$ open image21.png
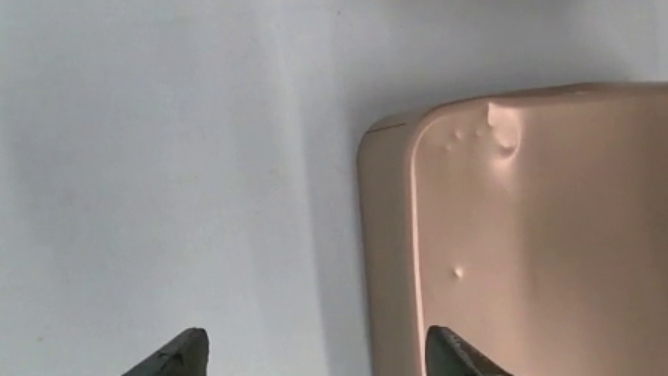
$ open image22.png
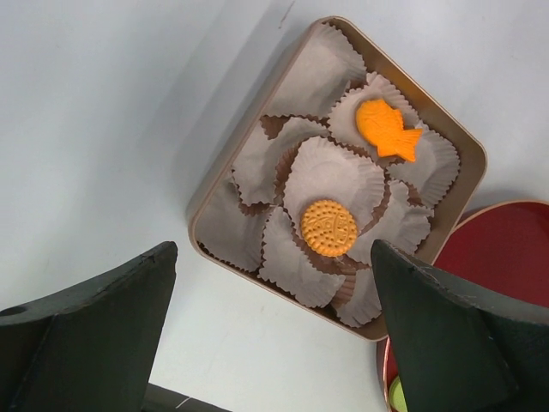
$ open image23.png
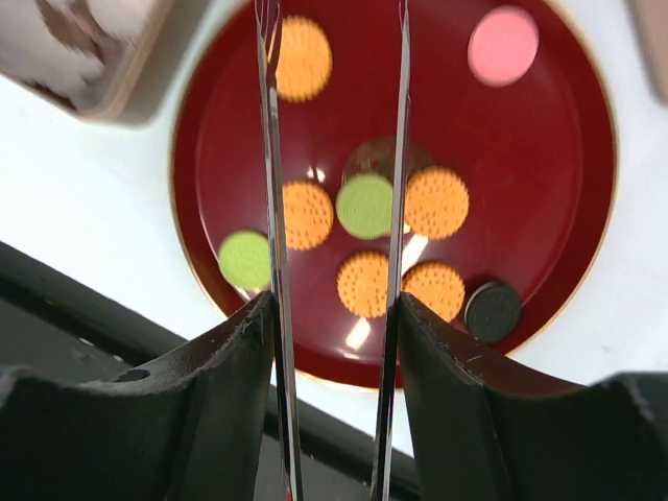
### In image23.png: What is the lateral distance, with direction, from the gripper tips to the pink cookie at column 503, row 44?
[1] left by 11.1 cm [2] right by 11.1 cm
[2]

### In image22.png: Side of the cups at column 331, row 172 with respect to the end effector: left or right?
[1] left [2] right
[2]

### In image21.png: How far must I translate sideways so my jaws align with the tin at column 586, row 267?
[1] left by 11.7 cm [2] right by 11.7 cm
[2]

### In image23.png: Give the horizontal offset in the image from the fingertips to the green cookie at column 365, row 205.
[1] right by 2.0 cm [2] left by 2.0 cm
[1]

